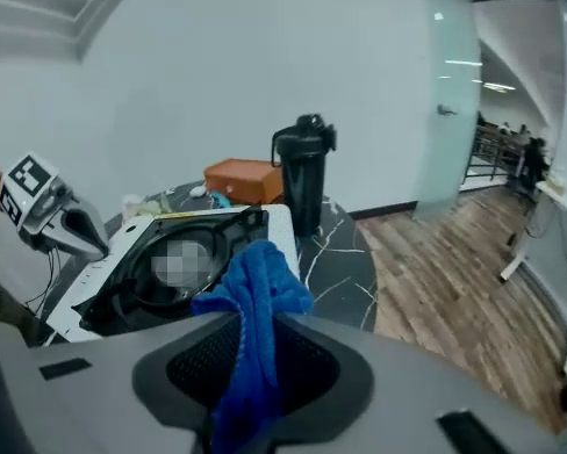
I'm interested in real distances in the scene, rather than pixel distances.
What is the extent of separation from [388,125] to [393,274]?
1.075 m

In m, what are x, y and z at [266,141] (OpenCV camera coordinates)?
(-0.093, -0.526, 1.006)

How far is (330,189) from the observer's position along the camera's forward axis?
1.343m

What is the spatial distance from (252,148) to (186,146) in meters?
0.401

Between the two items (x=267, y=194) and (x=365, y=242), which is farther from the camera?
(x=267, y=194)

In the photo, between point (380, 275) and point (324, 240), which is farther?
point (380, 275)

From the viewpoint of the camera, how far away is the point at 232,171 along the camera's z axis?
503 millimetres

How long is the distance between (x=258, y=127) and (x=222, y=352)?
109.8 cm

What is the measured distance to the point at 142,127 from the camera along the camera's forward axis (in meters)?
0.734

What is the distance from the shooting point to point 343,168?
1.272 meters

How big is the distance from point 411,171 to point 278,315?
1876 millimetres

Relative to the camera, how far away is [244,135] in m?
0.953

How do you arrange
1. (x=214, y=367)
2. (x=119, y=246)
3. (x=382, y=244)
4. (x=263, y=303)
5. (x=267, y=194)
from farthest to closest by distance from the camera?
(x=382, y=244), (x=267, y=194), (x=119, y=246), (x=263, y=303), (x=214, y=367)

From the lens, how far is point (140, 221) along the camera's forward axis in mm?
274

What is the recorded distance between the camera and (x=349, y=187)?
1.373m

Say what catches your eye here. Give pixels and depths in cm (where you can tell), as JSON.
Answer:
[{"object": "cloth", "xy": [256, 288], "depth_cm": 10.1}, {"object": "stove", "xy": [166, 272]}]

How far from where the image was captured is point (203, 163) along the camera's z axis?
97.2cm

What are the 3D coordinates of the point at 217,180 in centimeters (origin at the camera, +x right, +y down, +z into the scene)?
(-19.7, -14.3, 50.0)
